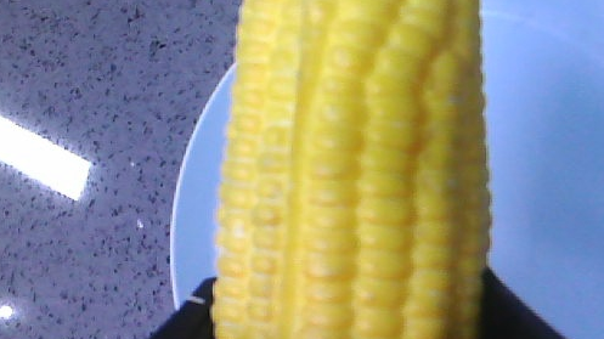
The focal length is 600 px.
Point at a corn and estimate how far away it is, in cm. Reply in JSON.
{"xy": [353, 181], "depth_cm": 8.2}
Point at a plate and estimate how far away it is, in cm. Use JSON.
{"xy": [598, 181], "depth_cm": 19.2}
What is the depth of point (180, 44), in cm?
25.5
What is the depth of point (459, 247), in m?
0.088
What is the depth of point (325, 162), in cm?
8.2
